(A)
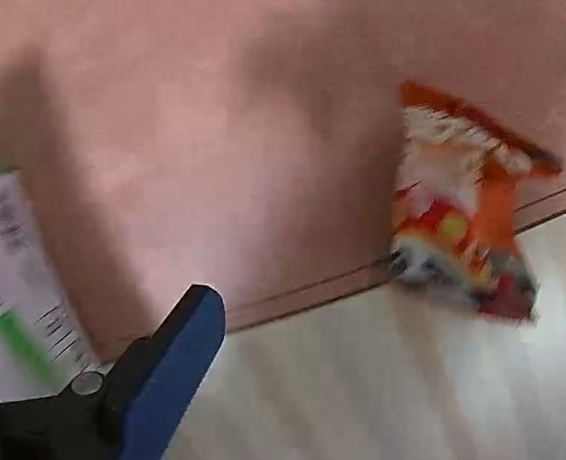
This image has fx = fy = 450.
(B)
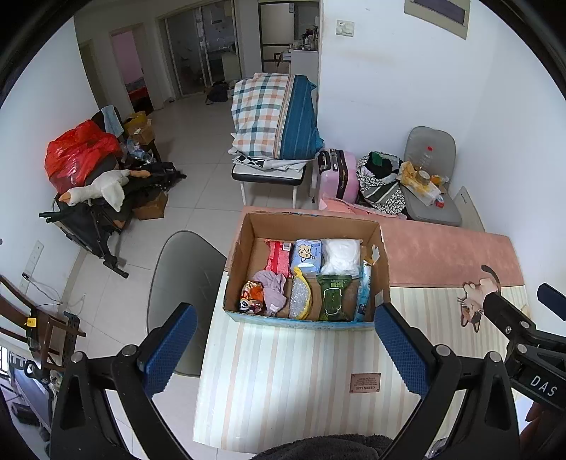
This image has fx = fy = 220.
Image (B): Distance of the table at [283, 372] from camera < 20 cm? no
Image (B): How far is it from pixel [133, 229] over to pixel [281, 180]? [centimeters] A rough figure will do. about 139 cm
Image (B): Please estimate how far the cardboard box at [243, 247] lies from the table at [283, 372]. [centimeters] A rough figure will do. about 31 cm
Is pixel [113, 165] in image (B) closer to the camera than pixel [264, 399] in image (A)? no
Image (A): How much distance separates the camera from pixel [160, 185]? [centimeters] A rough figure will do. about 21 cm
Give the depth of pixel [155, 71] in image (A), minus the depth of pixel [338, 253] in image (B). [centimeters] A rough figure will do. -32 cm
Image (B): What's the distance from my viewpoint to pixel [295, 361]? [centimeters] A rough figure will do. about 44 cm
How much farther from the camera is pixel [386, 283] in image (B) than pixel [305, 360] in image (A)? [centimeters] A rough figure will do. 21 cm
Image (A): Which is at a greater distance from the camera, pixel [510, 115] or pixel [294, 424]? pixel [294, 424]
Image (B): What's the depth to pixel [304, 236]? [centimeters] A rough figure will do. about 59 cm
